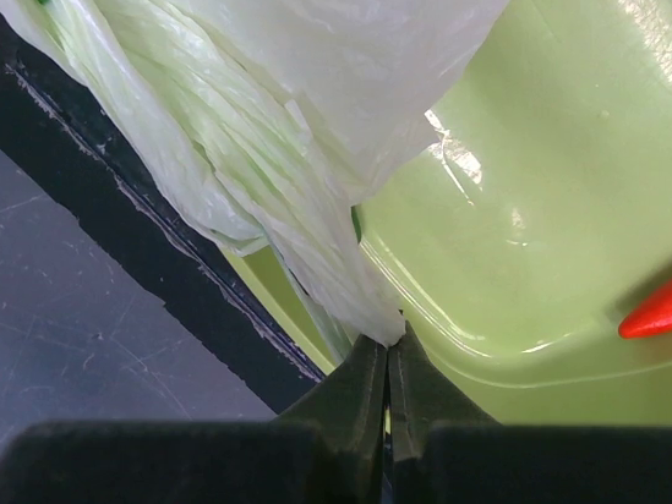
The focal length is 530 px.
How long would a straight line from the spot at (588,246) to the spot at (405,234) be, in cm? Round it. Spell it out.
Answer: Eleven centimetres
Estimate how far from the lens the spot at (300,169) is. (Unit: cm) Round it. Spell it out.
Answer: Eleven centimetres
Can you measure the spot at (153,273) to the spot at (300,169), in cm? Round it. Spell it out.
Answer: Thirty-one centimetres
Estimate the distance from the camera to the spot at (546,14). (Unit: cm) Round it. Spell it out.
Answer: Twenty-five centimetres
